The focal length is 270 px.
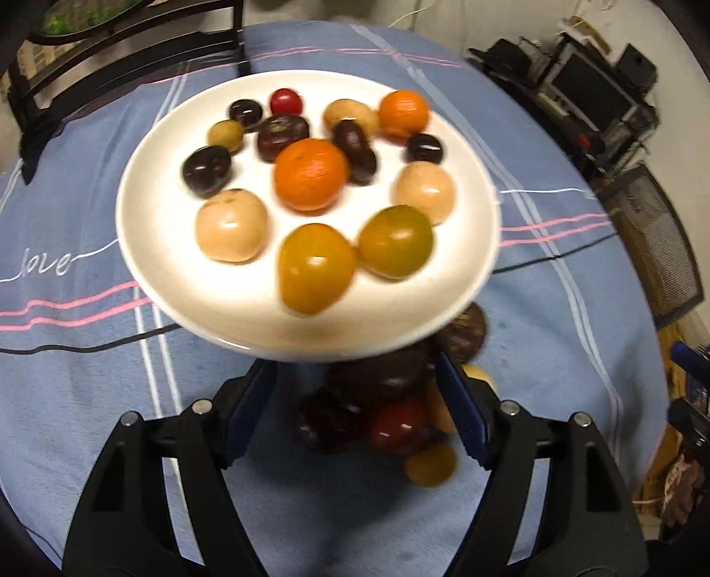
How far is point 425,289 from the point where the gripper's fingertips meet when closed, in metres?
0.053

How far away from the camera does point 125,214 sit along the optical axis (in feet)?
0.356

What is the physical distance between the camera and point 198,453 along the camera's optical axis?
0.051 m

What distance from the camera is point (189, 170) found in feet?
0.435

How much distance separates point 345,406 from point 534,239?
208 millimetres

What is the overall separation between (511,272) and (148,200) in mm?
257

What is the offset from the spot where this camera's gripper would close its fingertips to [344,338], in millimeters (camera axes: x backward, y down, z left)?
(13, -10, 4)

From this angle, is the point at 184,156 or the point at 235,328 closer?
the point at 235,328

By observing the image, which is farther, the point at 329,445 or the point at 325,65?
the point at 325,65

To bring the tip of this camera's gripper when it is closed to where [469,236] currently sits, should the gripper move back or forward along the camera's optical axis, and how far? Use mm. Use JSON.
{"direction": "forward", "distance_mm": 34}

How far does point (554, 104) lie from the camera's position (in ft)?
2.228

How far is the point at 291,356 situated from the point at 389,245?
0.226ft

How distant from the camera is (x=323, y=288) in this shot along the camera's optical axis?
11.9 centimetres

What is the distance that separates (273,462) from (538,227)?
0.273 metres

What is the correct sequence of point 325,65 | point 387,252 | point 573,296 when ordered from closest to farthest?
point 387,252, point 573,296, point 325,65

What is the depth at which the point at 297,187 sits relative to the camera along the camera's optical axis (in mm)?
140

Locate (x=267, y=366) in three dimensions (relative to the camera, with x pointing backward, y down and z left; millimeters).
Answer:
(-100, 33, 34)

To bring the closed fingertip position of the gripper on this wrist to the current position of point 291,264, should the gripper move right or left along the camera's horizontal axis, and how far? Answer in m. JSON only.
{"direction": "left", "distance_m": 0.027}

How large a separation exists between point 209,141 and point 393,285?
0.527 ft

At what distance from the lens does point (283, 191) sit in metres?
0.144

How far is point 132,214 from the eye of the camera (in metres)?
0.114

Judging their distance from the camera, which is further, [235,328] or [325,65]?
[325,65]

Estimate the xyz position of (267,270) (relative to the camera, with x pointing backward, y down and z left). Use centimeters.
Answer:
(-14.3, -0.6, 4.7)

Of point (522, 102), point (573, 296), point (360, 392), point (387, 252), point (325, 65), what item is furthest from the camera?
point (522, 102)

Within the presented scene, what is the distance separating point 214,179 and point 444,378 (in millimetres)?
163

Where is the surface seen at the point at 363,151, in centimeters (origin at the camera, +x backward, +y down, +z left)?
(-15.7, -8.1, -0.5)

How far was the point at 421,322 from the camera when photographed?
120mm
